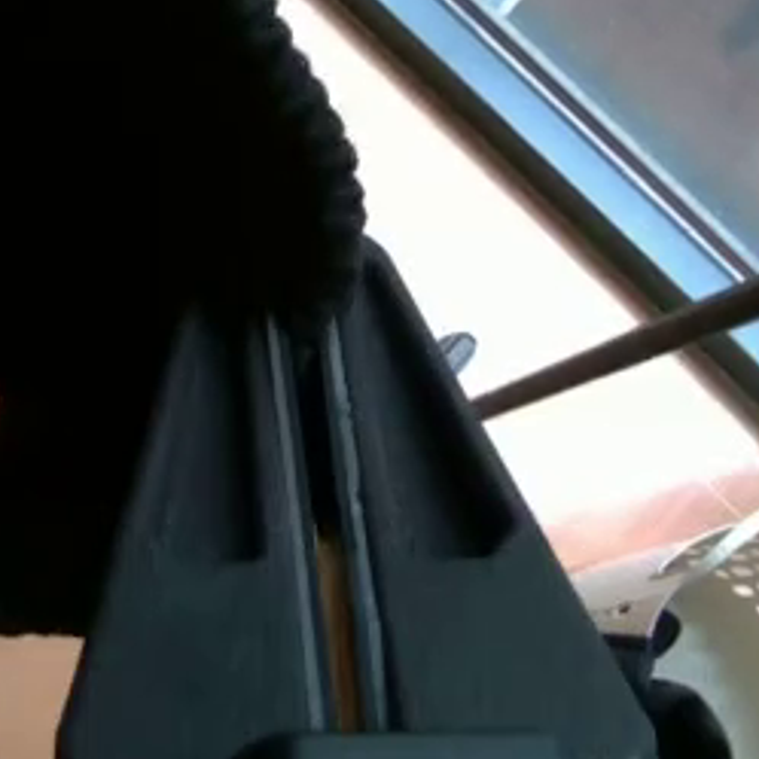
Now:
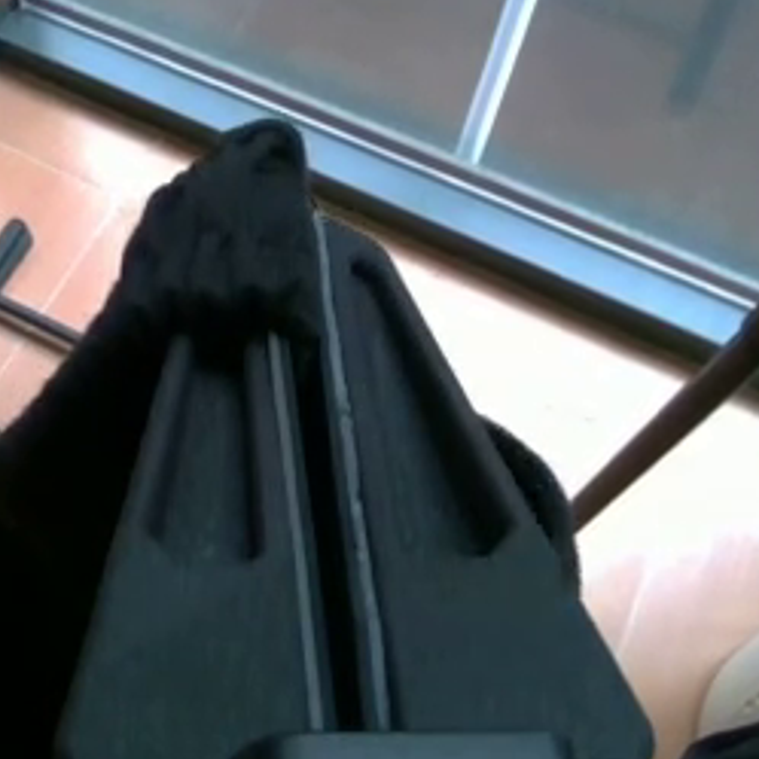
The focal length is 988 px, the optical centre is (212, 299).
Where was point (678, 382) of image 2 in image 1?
[633, 318]
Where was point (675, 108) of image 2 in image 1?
[746, 38]
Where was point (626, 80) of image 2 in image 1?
out of view
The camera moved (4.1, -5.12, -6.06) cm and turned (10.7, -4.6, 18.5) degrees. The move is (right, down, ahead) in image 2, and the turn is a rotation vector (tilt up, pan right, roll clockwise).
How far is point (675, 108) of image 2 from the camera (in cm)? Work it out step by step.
In image 1: (746, 38)
Lens distortion: small
With the camera's turn undone = (746, 38) rotated by (-10.7, 4.6, -18.5) degrees = (741, 52)
Disparity in x = 741 - 675 = 66 px
Pixels from centre = 741 - 212 = 529 px
Depth = (focal length * move right - pixels from centre * move ahead) / disparity = (988 * 4.1 - 529 * (-6.06)) / 66 = (4050.8 - (-3205.74)) / 66 = 7256.54 / 66 = 109.9 cm
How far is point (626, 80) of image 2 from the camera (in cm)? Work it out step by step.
In image 1: out of view, so can't triangulate
Estimated depth ≈ 111.4 cm
